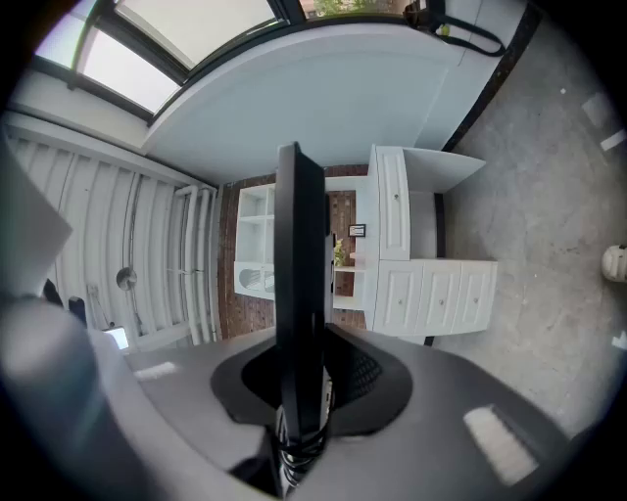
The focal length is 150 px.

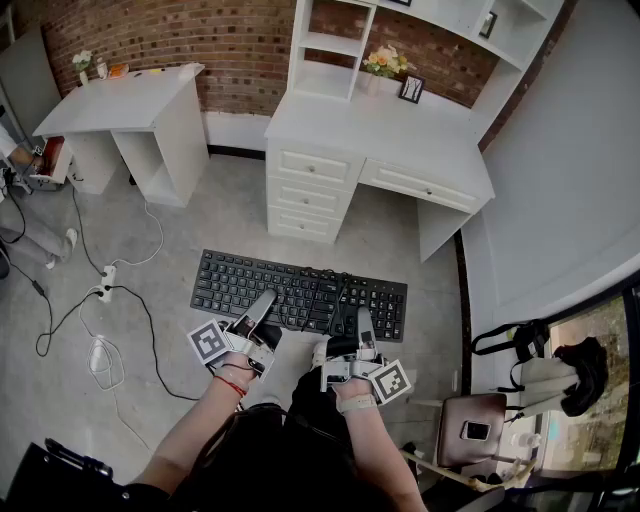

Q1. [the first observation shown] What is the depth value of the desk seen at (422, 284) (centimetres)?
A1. Around 61 cm.

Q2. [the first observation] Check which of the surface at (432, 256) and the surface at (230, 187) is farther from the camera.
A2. The surface at (230, 187).

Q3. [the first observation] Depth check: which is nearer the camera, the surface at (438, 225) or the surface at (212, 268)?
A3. The surface at (438, 225).

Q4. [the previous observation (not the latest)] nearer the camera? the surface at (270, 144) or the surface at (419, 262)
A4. The surface at (419, 262).

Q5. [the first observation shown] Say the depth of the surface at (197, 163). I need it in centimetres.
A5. Around 120 cm.

